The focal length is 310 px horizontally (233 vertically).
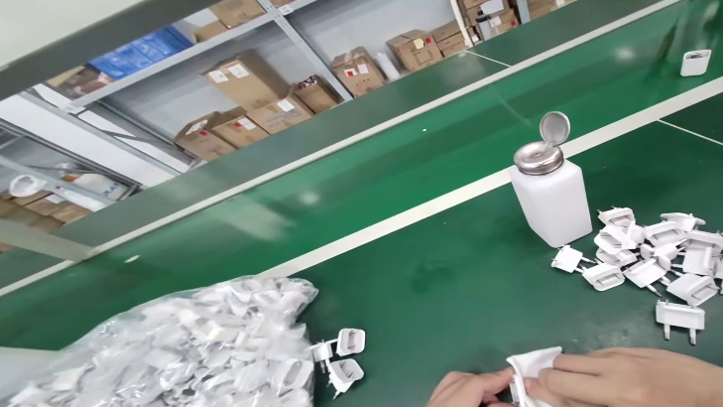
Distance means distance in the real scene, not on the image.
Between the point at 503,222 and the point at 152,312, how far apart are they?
486 millimetres

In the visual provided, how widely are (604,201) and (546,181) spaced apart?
17.3 cm

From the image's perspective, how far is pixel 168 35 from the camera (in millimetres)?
2822

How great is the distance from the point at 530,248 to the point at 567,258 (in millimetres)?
51

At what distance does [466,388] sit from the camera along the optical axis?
0.757 ft

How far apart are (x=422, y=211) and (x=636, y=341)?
1.123 ft

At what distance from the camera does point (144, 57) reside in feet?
9.68

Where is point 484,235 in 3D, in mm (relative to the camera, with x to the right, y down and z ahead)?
(161, 56, 388)

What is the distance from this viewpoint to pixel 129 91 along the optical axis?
13.327ft

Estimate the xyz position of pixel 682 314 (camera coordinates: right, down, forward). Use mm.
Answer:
(263, 125, 195)

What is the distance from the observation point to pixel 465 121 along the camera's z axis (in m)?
0.65

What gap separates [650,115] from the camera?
1.230ft

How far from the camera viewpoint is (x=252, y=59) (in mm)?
3242

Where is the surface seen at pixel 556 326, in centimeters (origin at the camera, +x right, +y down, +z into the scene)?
(18.9, 16.2, 26.7)

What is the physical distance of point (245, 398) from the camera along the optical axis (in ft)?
1.23

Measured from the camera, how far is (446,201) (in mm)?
481
